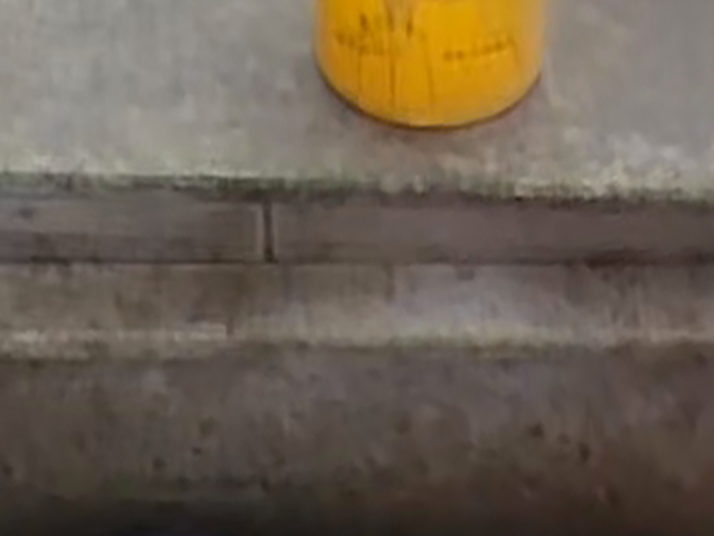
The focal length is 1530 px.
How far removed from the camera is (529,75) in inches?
23.11

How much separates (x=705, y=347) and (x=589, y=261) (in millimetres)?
56

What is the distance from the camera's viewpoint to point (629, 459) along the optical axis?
65.8 centimetres

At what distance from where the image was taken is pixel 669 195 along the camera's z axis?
566mm

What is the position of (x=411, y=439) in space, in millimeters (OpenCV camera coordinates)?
(23, 71, 645)

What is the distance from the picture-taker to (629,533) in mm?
702

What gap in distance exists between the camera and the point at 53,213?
0.590 m

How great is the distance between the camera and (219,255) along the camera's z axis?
0.616 metres

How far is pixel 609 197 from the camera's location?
1.857 feet

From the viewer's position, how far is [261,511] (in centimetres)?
69.2

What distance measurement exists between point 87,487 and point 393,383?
0.160 metres

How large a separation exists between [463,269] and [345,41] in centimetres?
10.5

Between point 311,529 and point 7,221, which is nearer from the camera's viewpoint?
point 7,221

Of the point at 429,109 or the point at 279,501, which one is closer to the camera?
the point at 429,109

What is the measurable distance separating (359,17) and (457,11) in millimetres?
35

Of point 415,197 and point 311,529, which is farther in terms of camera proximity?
point 311,529

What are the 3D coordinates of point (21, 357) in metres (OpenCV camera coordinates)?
(-0.129, 0.034, 0.599)

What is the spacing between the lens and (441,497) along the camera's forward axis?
68.1cm

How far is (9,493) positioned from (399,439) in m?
0.180

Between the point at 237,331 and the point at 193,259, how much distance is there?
43 millimetres

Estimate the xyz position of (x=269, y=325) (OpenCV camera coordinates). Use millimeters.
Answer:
(-33, 22, 587)
